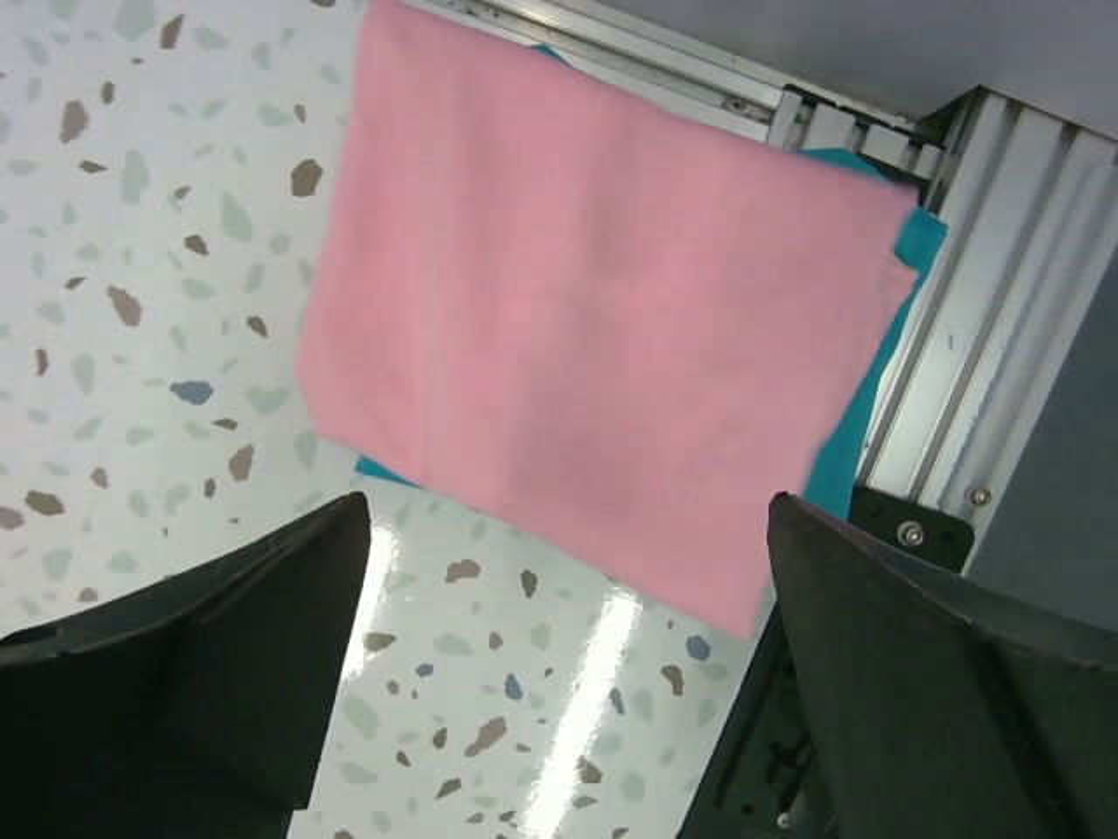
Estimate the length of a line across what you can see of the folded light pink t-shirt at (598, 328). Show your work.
Actual span ≈ 23.6 cm
Edges: (330, 229), (839, 418)
Span in the image = √((839 − 330)² + (418 − 229)²) = 543 px
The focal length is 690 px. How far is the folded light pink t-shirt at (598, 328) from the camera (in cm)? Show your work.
Distance = focal length × actual span ÷ span in the image = 690 × 23.6 ÷ 543 = 30.0 cm
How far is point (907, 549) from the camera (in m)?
0.36
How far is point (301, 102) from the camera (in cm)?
32.9
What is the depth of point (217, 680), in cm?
8.6
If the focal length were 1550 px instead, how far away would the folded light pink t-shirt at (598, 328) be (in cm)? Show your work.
Distance = focal length × actual span ÷ span in the image = 1550 × 23.6 ÷ 543 = 67.4 cm
